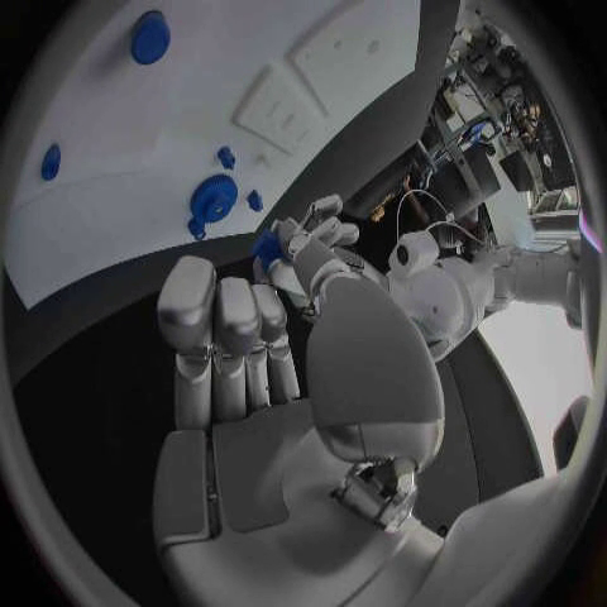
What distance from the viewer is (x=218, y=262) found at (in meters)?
0.367

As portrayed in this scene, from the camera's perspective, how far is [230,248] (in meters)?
0.359

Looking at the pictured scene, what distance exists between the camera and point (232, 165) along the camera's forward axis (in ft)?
0.459

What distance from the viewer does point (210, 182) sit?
153mm

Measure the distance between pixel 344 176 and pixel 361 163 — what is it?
0.176 ft

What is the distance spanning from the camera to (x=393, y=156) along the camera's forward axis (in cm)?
43.9

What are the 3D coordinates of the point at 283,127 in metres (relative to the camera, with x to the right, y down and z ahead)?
(-0.016, -0.154, 0.149)

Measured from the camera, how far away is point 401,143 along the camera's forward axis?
14.78 inches

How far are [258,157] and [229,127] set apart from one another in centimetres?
6.2

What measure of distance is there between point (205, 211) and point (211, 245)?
12.7 centimetres

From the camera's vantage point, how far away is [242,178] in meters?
0.193

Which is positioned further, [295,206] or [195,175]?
[295,206]

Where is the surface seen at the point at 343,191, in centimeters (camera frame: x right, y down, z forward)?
(14.7, -29.3, 50.6)

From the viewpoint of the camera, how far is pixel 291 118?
14.3 cm

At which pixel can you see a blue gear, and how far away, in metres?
[210, 196], 0.164 metres

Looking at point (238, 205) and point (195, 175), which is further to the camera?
point (238, 205)

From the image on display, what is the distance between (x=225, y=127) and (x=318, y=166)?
22.1cm

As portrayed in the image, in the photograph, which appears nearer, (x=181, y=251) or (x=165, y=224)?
(x=165, y=224)
